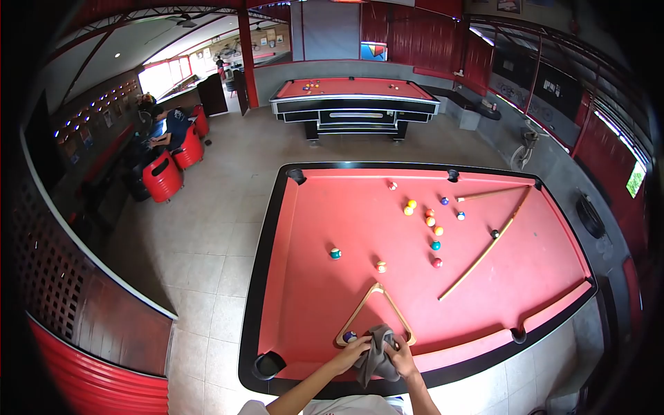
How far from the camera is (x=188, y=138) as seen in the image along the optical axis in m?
2.35

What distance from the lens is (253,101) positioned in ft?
12.14

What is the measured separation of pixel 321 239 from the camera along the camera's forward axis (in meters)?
0.92

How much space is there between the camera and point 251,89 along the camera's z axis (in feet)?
11.59

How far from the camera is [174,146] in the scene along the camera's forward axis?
219.6cm

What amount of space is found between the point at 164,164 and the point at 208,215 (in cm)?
96.9

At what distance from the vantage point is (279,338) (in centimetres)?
61.5

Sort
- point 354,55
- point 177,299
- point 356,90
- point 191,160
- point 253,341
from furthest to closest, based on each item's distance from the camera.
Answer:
point 354,55 → point 191,160 → point 356,90 → point 177,299 → point 253,341

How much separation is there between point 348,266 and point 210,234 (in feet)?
5.34

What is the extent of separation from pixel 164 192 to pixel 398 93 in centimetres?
312.7

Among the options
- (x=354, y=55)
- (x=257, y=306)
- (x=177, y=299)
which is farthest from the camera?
(x=354, y=55)

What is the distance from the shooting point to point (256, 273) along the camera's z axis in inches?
30.43

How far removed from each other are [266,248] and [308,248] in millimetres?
178

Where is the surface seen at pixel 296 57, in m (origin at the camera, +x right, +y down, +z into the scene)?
(-0.752, -2.958, 3.288)

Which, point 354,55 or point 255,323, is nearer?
point 255,323

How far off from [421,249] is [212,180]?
2.52 metres

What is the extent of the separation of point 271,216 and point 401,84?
271.9 cm

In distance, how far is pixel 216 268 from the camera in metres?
1.59

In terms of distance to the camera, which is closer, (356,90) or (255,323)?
(255,323)

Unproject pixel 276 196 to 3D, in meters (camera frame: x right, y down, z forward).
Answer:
(-0.299, -0.070, 1.062)

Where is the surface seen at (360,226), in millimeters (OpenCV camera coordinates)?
(115, 75, 969)

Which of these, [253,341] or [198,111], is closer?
[253,341]

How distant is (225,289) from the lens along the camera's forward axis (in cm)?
148.4
